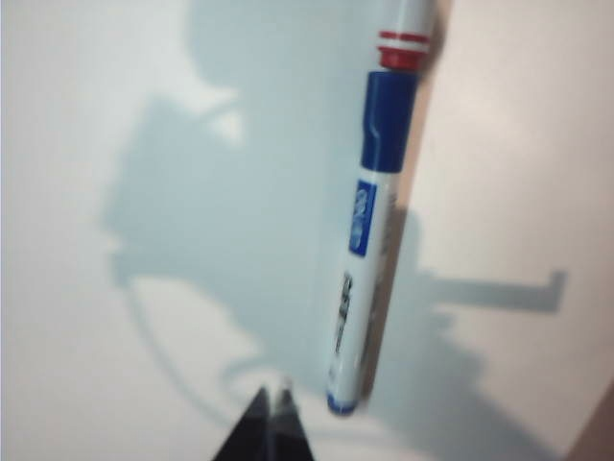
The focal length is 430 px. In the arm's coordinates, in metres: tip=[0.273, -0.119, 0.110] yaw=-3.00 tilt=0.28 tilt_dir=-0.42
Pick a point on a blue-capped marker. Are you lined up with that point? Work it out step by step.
Blue-capped marker: at (369, 240)
Where the gripper would land: (341, 260)
Offset right in the image: about 0.011 m
Offset up in the image: about 0.012 m
Image right, in the arm's axes = (cos(yaw), sin(yaw)) = (cos(-3.00), sin(-3.00)) = (-0.990, -0.141)
Image up, in the arm's axes = (-sin(yaw), cos(yaw)) = (0.141, -0.990)
Move = offset right * image right + offset up * image up = 0.011 * (-0.990, -0.141) + 0.012 * (0.141, -0.990) = (-0.009, -0.013) m
New position = tip + move = (0.273, -0.119) + (-0.009, -0.013) = (0.264, -0.132) m
Distance to move = sqrt((-0.009)^2 + (-0.013)^2) = 0.016 m
Lined up (within 0.02 m)? 0.016 < 0.02, so yes
